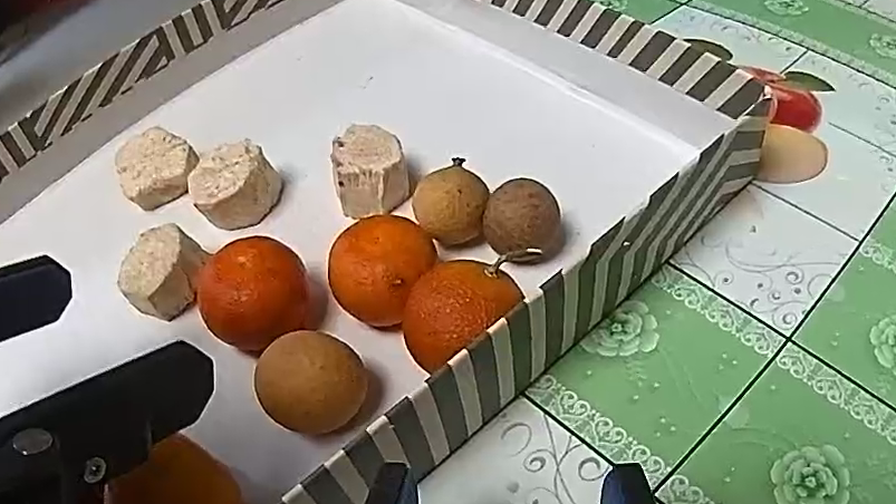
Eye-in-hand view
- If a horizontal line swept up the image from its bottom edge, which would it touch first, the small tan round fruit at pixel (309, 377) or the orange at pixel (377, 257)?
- the small tan round fruit
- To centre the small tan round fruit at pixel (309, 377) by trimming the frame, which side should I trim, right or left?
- right
